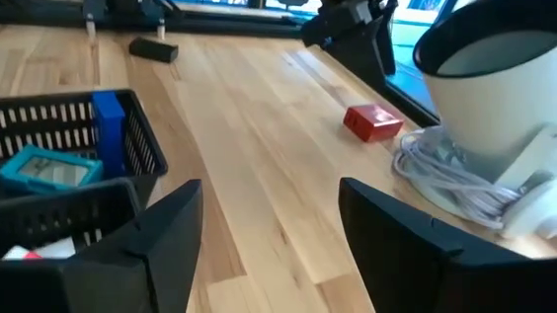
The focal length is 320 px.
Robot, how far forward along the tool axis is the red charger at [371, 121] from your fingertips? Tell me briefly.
25.9 cm from the fingertips.
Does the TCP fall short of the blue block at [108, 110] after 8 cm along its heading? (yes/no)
yes
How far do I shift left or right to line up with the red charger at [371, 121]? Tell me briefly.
Roughly 13.4 cm right for the red charger at [371, 121].
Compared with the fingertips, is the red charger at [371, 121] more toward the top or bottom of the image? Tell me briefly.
The red charger at [371, 121] is closer to the top edge than the fingertips.
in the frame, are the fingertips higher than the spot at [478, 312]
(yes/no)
Yes.
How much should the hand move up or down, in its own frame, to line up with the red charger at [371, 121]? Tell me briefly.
Go 6.1 cm down.
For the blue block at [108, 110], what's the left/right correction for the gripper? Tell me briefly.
11.2 cm left, approximately.
